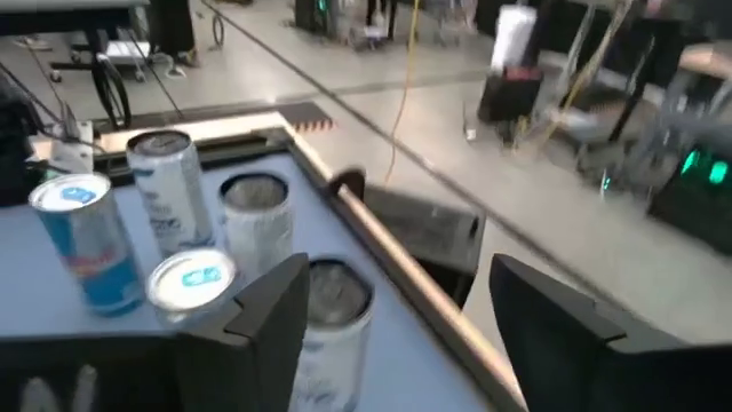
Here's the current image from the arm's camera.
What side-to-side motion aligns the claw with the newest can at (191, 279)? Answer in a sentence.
It comes to 12.8 cm left.
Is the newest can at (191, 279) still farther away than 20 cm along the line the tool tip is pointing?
No
